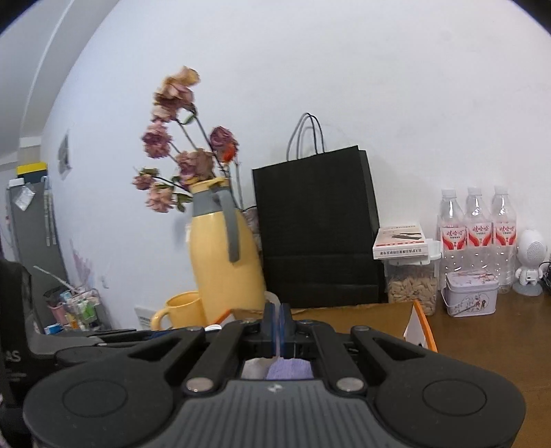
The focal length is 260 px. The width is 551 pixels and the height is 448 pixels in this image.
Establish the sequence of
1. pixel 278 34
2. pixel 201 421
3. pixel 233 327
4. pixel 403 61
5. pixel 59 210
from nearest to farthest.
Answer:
pixel 201 421, pixel 233 327, pixel 403 61, pixel 278 34, pixel 59 210

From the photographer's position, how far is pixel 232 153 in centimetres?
43.2

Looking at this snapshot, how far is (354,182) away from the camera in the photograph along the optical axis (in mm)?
436

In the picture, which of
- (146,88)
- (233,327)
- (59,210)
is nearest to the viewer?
(233,327)

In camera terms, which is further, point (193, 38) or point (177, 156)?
point (193, 38)

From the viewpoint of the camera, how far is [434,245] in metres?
0.40

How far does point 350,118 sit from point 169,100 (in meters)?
0.39

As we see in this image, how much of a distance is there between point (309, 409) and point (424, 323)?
1.009 ft

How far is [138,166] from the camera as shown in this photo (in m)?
0.92

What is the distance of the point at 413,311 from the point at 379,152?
349 mm

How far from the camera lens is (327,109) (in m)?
0.53

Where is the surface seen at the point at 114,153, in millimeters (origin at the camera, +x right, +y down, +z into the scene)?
(-783, -463, 1002)

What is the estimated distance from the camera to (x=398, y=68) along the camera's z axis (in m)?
0.42

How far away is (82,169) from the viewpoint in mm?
1241

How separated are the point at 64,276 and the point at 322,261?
8.836 ft

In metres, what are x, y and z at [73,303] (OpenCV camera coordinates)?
(-1.390, 0.373, 1.320)

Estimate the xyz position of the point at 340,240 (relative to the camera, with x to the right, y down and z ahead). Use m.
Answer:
(0.123, -0.015, 0.487)

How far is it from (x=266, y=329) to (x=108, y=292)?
169.8 centimetres

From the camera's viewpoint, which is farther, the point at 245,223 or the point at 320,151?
the point at 320,151

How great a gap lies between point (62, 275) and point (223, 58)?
8.419ft

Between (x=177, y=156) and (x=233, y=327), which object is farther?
(x=177, y=156)

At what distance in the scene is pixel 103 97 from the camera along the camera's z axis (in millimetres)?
985

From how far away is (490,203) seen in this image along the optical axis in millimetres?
398
